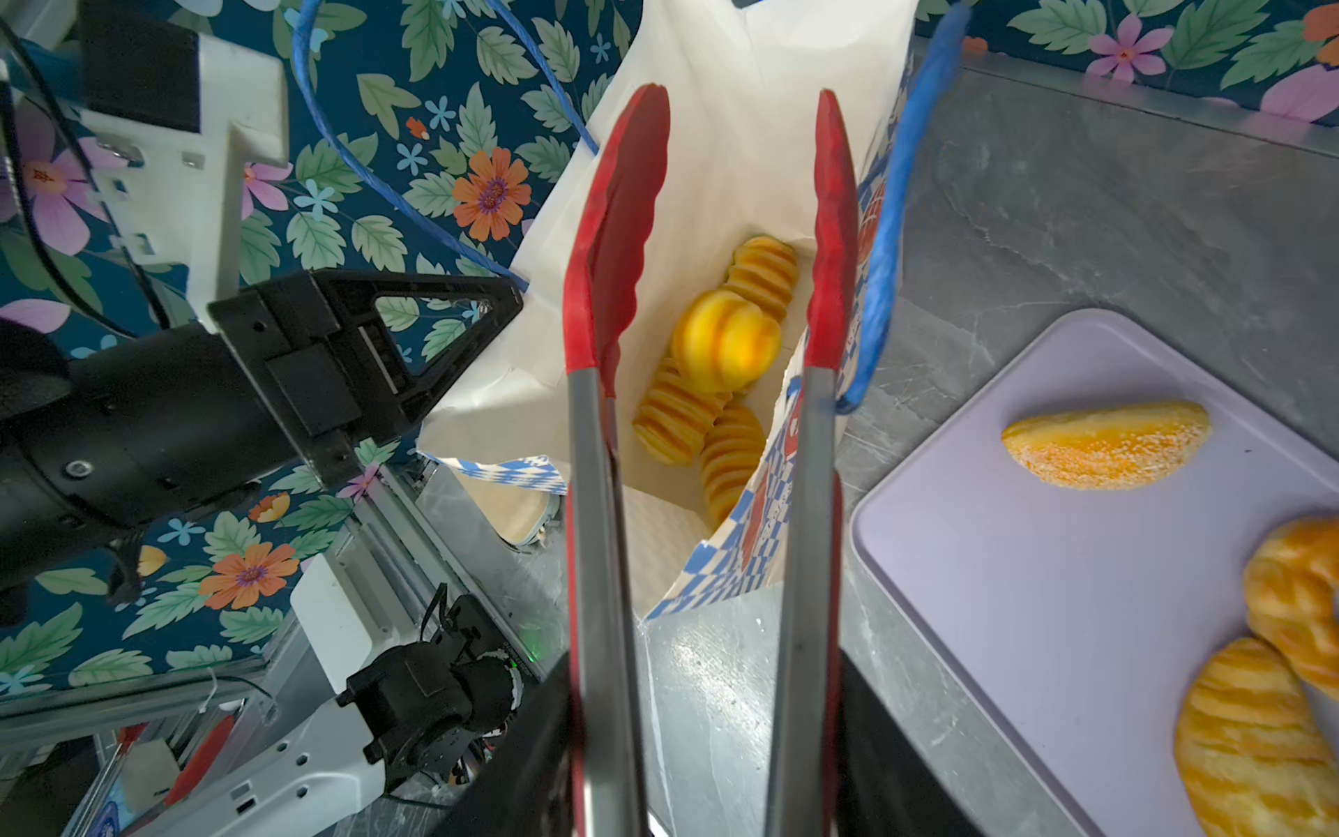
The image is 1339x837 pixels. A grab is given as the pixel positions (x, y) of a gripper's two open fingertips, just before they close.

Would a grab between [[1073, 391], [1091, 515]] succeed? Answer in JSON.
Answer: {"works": true}

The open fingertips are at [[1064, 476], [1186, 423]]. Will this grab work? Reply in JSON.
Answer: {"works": false, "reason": "too_narrow"}

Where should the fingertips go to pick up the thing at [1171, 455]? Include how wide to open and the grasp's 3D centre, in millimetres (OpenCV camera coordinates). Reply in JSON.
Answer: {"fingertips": [[1091, 400], [1114, 506]], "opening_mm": 70, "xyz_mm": [280, 31, 328]}

